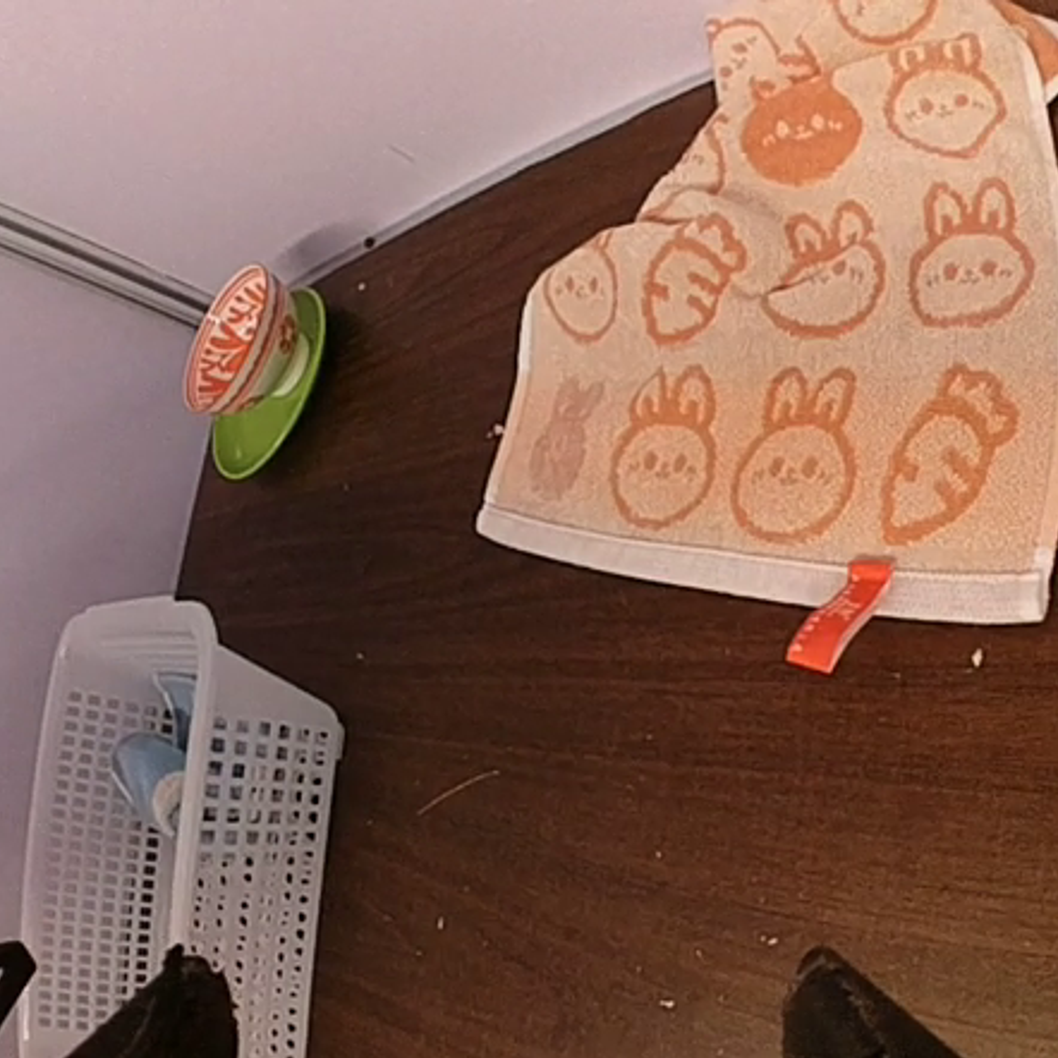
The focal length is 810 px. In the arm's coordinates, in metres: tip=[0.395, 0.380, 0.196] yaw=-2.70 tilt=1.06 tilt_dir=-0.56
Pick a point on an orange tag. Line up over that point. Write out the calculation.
Orange tag: pixel (843, 616)
Going straight down, the gripper lands at: (918, 912)
Error right in the image ≈ -0.003 m
Error up in the image ≈ 0.091 m
Image right, in the arm's axes = (cos(yaw), sin(yaw)) = (cos(-2.70), sin(-2.70)) = (-0.904, -0.427)
Image up, in the arm's axes = (-sin(yaw), cos(yaw)) = (0.427, -0.904)
Move = error right * image right + error up * image up = -0.003 * (-0.904, -0.427) + 0.091 * (0.427, -0.904) = (0.042, -0.081) m
Goal = tip + move = (0.395, 0.380) + (0.042, -0.081) = (0.437, 0.299) m
Distance to move = sqrt(0.042^2 + (-0.081)^2) = 0.091 m
Lined up before the move (within 0.02 m)? 0.091 >= 0.02, so no
